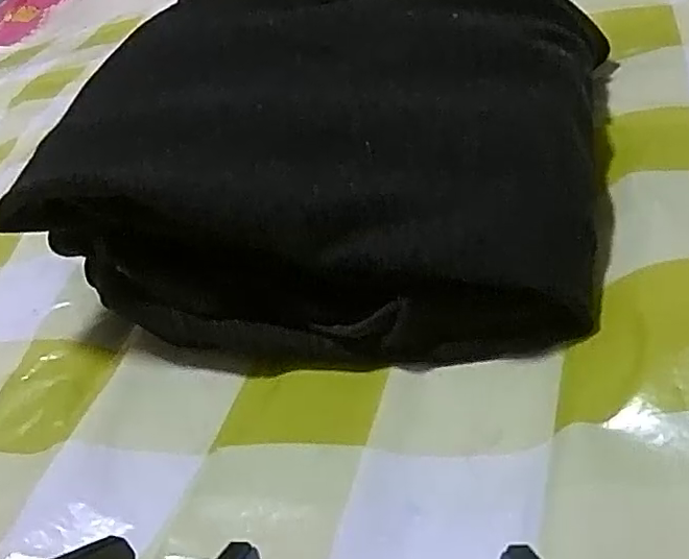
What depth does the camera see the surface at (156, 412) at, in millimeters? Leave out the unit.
254
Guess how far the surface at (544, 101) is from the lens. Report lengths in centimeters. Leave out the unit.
26.5
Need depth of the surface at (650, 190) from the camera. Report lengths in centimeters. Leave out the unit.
25.6
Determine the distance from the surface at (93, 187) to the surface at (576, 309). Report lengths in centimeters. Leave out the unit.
16.5
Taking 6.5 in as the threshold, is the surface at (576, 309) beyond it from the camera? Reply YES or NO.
YES
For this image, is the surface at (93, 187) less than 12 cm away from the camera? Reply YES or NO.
NO
